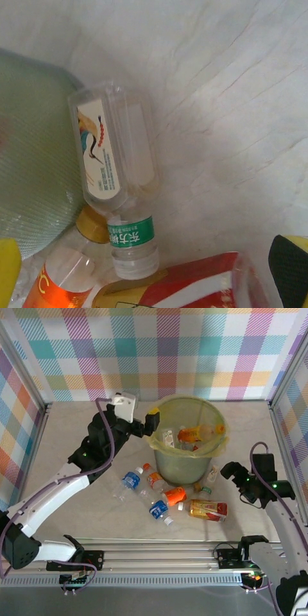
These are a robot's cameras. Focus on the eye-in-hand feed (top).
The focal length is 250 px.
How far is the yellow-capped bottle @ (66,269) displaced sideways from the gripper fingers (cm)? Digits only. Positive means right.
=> -7.4
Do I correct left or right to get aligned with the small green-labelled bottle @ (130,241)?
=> left
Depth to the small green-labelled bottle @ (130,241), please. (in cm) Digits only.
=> 20.6
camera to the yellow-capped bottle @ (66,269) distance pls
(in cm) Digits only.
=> 24.4
